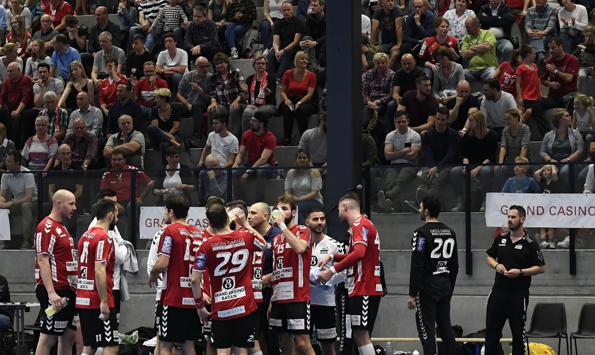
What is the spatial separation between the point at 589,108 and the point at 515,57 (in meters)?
1.78

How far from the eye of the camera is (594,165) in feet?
48.8

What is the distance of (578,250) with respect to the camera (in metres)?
15.2

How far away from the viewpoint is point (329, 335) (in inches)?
443

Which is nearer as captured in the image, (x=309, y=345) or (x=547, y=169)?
(x=309, y=345)

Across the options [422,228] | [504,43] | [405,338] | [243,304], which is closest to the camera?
[243,304]

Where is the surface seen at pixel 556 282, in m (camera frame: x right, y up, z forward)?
(3.90, -1.58, 15.26)

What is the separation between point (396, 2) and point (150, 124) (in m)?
5.44

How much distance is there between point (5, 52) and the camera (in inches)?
811

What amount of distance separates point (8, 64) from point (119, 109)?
11.4ft

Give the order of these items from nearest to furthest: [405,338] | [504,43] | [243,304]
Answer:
[243,304] < [405,338] < [504,43]

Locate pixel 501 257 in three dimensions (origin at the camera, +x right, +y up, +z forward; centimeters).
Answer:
(274, -107, 1357)

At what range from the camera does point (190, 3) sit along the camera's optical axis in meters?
20.8

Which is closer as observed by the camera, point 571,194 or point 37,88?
point 571,194

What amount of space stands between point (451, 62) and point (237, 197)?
4.62m

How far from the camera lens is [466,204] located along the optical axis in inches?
609

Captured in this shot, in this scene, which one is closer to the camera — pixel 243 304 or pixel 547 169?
pixel 243 304

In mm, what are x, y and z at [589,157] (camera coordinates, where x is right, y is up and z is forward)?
(4566, 306, 15868)

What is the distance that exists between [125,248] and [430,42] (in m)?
9.01

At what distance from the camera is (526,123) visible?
57.2ft

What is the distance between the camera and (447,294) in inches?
510

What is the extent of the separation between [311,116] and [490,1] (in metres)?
4.06

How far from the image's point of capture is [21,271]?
17419mm
